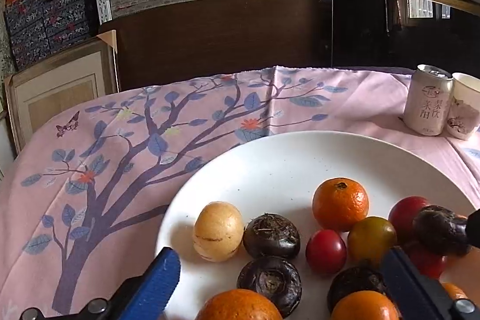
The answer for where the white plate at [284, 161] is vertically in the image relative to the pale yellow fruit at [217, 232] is up.
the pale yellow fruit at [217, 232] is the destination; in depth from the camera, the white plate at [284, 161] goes closer
